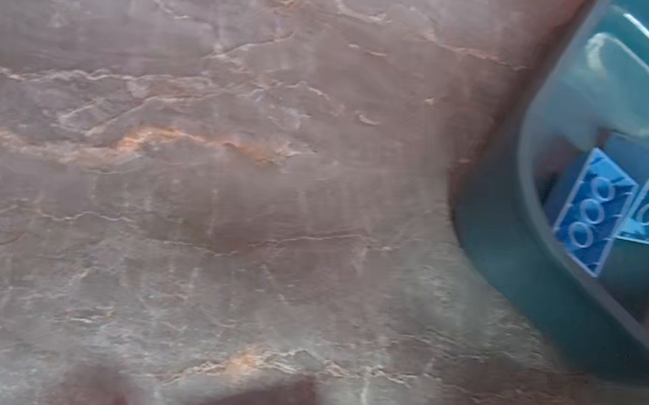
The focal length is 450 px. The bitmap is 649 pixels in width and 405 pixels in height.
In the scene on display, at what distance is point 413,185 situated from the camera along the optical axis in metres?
0.262

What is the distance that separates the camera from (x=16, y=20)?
8.43 inches

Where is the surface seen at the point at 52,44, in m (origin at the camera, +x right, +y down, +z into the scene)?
(-0.134, -0.072, 0.216)

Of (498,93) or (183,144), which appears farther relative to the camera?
(498,93)

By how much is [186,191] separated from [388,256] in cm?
10.9

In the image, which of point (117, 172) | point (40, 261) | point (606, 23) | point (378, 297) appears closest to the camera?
point (40, 261)

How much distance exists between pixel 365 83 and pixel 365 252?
0.093 metres

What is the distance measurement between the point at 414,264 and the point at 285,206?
7.5 centimetres

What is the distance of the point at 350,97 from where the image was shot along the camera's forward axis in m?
0.265

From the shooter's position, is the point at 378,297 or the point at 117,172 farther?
the point at 378,297

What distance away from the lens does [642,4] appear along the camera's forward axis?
1.111 ft

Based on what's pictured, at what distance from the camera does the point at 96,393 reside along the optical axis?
176mm

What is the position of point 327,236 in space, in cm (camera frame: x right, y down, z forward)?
(0.0, 1.7, 23.5)

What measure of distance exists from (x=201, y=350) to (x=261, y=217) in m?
0.067

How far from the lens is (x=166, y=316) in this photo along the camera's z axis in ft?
0.643

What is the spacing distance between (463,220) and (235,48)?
148 mm

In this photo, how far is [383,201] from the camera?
253 mm

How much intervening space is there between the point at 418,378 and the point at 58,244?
0.183 metres

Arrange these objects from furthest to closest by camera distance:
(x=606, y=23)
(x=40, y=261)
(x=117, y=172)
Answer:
(x=606, y=23)
(x=117, y=172)
(x=40, y=261)

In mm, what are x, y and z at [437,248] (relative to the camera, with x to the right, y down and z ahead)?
(59, 25, 255)

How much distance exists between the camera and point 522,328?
10.17 inches

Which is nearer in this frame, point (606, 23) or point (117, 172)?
point (117, 172)

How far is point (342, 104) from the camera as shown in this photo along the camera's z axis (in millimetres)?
262
